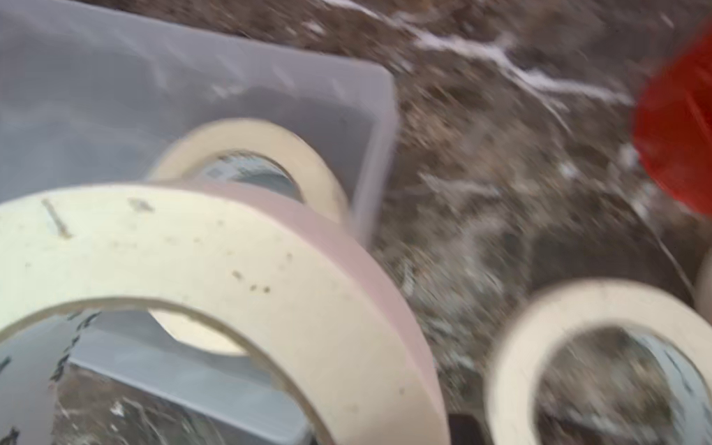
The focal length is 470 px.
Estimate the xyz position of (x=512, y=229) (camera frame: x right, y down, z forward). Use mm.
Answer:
(90, 3, 267)

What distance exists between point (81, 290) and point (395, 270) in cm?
20.8

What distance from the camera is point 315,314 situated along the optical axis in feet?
0.240

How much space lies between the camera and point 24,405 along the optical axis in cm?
10.2

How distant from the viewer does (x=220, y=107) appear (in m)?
0.304

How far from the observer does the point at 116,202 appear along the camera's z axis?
76mm

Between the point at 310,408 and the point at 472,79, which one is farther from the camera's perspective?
the point at 472,79

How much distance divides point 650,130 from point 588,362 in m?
0.121

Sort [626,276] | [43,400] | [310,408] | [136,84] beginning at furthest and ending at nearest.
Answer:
[136,84]
[626,276]
[43,400]
[310,408]

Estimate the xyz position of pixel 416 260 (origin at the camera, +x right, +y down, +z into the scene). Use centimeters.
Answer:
(3.6, 1.9, 27.3)

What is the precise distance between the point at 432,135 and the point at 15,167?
27.8 cm

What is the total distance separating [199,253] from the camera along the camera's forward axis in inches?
2.95

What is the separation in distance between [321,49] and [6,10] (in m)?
0.210

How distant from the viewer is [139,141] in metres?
0.311

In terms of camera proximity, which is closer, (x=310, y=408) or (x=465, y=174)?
(x=310, y=408)

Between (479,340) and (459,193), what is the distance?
7.8 centimetres

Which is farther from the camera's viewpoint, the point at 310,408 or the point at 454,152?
the point at 454,152

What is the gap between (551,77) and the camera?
0.899 ft

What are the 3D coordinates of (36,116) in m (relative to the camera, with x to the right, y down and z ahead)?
(-0.217, -0.069, 0.326)

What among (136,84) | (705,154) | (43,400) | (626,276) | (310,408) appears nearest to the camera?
(310,408)

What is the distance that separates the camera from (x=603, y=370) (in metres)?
0.251

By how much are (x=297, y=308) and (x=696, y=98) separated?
0.703ft

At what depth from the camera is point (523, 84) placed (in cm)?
27.6
